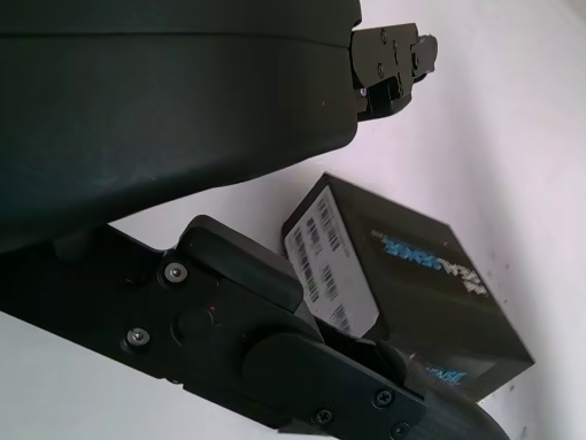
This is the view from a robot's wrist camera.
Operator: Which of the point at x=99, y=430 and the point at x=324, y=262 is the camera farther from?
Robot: the point at x=324, y=262
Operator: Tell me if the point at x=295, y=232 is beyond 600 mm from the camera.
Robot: no
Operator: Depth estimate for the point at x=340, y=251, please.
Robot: 203 mm
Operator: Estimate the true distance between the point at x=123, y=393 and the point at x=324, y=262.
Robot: 101 mm
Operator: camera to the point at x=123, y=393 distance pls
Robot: 181 mm
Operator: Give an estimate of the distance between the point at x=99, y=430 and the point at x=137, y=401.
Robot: 17 mm
